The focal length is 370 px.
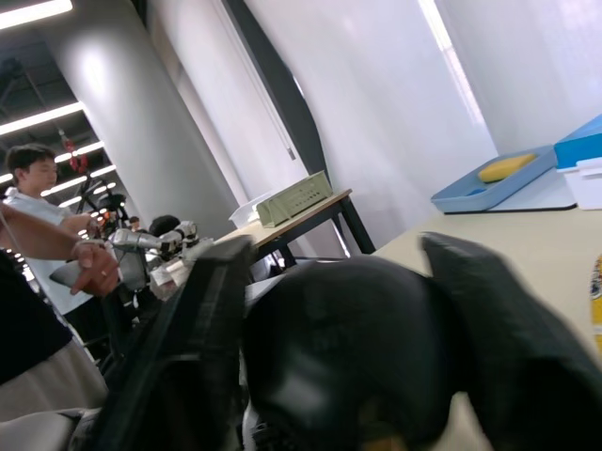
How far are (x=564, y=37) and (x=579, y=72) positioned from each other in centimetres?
6.9

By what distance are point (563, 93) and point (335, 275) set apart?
83.4cm

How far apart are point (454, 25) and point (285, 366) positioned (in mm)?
978

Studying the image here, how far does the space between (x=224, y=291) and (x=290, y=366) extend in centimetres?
1.8

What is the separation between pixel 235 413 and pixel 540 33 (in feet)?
2.869

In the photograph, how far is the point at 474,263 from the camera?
0.071m

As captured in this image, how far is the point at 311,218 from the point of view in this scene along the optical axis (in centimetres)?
145.3

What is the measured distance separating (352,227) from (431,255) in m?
1.467

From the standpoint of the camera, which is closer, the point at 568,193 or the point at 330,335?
the point at 330,335

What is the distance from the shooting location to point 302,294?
75 mm

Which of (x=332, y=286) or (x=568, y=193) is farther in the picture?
(x=568, y=193)

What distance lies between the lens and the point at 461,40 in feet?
2.781

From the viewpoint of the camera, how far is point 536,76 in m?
0.732

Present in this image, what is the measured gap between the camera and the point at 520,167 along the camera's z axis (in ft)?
2.303

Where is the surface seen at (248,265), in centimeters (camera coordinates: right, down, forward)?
(-1.2, 1.0, 8.6)

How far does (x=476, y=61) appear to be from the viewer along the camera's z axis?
2.751 ft

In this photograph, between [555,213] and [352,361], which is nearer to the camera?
[352,361]

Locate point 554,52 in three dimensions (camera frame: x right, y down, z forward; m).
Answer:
(0.474, -0.314, 0.683)

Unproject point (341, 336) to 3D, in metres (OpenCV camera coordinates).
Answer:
(0.007, 0.021, 0.066)

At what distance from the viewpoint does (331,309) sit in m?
0.070

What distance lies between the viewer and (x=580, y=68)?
25.78 inches
